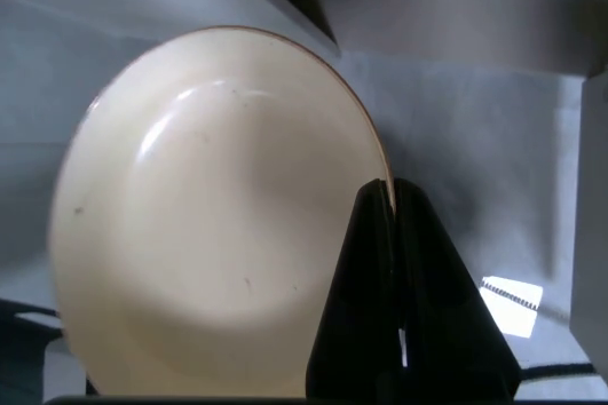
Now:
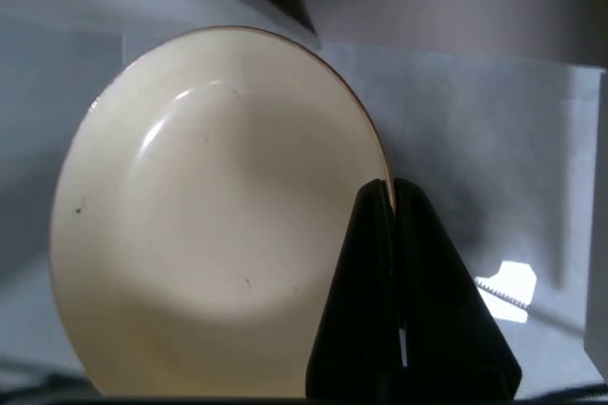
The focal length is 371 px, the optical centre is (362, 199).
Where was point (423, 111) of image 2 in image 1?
[428, 116]
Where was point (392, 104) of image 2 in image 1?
[401, 109]
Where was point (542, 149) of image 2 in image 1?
[535, 151]
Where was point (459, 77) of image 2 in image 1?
[462, 86]
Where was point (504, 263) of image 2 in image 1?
[500, 257]
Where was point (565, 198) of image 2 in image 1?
[556, 197]
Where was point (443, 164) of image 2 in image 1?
[446, 163]
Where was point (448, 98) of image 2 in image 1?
[451, 105]
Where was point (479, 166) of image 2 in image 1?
[478, 166]
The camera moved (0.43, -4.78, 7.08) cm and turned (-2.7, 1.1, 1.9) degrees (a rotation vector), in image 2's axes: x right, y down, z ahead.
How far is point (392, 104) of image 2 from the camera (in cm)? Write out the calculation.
Match in image 1: (401, 109)
Lens distortion: small
Without the rotation = (401, 109) rotated by (2.7, -1.1, -1.9) degrees = (391, 89)
Parallax in y = 89 - 104 = -15 px
Pixels from centre = 89 - 199 = -110 px
Depth = (focal length * move down - pixels from centre * move ahead) / parallax = (371 * (-4.78) - (-110) * 7.08) / (-15) = (-1773.38 - (-778.8)) / (-15) = -994.58 / (-15) = 66.3 cm
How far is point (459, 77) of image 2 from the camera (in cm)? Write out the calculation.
Match in image 1: (462, 86)
Lens distortion: small
Without the rotation = (462, 86) rotated by (2.7, -1.1, -1.9) degrees = (452, 64)
Parallax in y = 64 - 77 = -13 px
Pixels from centre = 64 - 199 = -135 px
Depth = (focal length * move down - pixels from centre * move ahead) / parallax = (371 * (-4.78) - (-135) * 7.08) / (-13) = (-1773.38 - (-955.8)) / (-13) = -817.58 / (-13) = 62.9 cm
